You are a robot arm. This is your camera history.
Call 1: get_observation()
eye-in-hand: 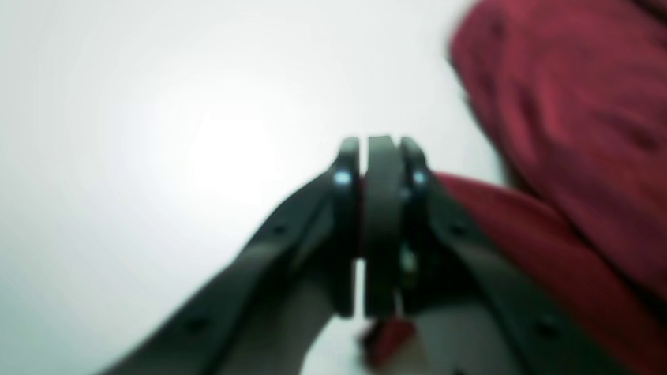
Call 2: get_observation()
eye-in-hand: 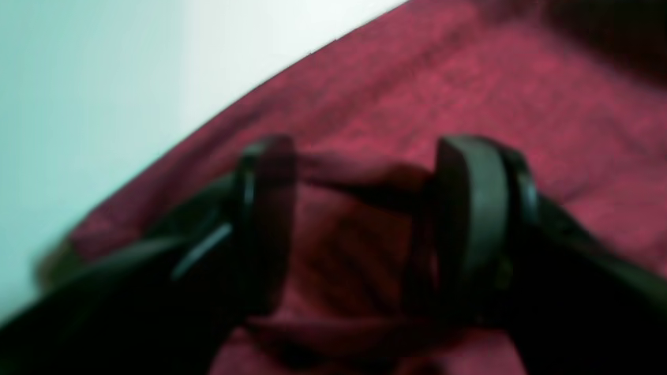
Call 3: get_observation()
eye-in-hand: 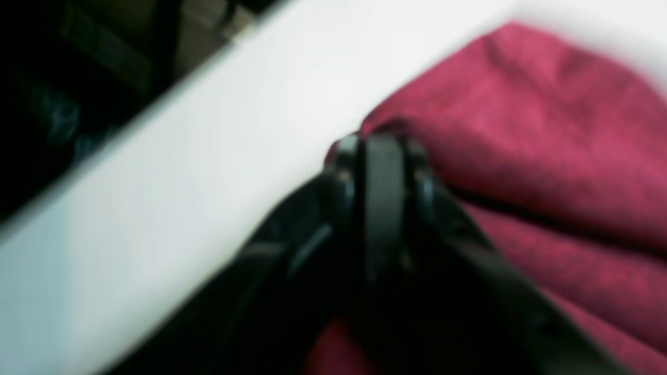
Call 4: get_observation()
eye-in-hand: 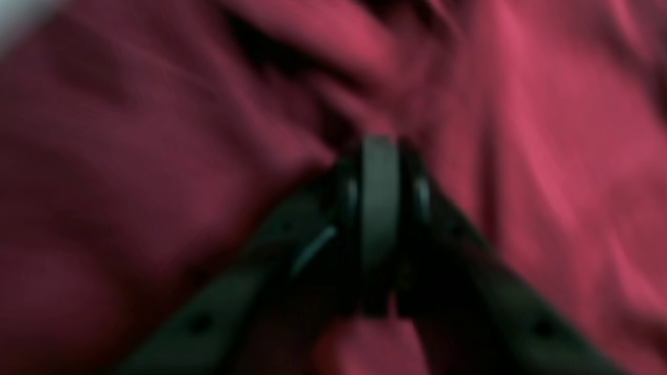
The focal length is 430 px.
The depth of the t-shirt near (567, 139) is 6.2 inches.
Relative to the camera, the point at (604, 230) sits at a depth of 6.1 inches.
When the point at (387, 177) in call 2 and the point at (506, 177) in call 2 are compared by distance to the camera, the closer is the point at (506, 177) in call 2.
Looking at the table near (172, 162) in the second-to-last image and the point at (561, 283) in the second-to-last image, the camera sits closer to the point at (561, 283) in the second-to-last image.
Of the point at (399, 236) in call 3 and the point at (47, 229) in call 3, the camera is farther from the point at (47, 229) in call 3.
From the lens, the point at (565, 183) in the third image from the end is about 5.1 inches away.
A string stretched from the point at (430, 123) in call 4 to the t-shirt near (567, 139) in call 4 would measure 2.4 inches.
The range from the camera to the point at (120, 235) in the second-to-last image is 6.5 inches.
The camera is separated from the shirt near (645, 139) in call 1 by 8.7 inches.
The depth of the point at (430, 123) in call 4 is 5.4 inches.
